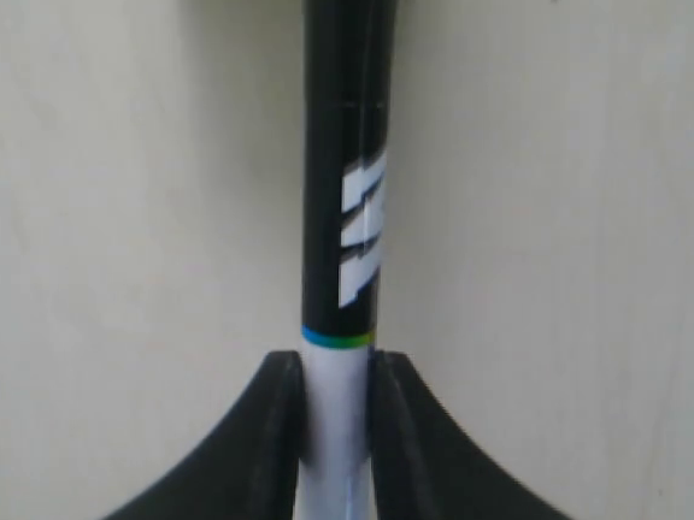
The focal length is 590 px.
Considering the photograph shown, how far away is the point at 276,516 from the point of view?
77mm

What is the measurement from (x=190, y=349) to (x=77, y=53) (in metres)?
0.088

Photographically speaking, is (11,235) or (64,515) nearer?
(11,235)

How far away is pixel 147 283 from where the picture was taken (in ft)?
0.570

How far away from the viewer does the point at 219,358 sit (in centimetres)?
17.7

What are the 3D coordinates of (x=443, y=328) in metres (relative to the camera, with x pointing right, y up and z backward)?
(0.026, -0.018, -0.158)

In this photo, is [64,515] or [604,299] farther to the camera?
[64,515]

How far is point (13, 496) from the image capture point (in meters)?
0.218

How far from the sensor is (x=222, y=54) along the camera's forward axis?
0.145 meters

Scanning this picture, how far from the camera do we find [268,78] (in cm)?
14.5

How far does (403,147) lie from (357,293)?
52 mm

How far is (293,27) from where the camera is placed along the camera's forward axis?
0.456ft

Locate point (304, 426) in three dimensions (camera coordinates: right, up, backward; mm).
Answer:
(-8, -31, -112)

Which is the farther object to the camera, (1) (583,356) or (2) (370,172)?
(1) (583,356)

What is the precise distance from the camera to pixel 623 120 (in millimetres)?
131

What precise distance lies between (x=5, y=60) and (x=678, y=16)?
164mm

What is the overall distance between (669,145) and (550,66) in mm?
31

